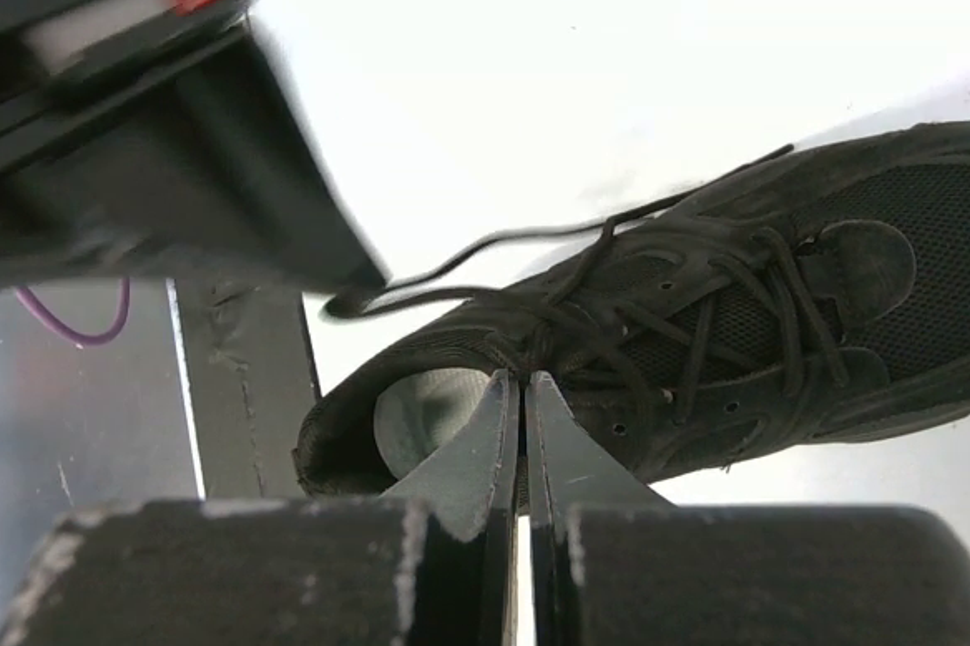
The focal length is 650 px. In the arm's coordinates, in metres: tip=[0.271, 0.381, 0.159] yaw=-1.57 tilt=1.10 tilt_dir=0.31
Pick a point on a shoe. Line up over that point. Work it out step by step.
Shoe: pixel (851, 293)
Where the gripper would land: (593, 384)
Error right in the image ≈ 0.064 m
Error up in the image ≈ 0.025 m
Image right, in the arm's axes = (cos(yaw), sin(yaw)) = (cos(-1.57), sin(-1.57)) = (0.001, -1.000)
Image up, in the arm's axes = (-sin(yaw), cos(yaw)) = (1.000, 0.001)
Move = error right × image right + error up × image up = 0.064 × (0.001, -1.000) + 0.025 × (1.000, 0.001) = (0.025, -0.064) m
Goal = tip + move = (0.271, 0.381) + (0.025, -0.064) = (0.296, 0.317) m
Distance to move = √(0.025² + (-0.064)²) = 0.069 m
Already lined up (within 0.02 m)? 0.069 ≥ 0.02, so no
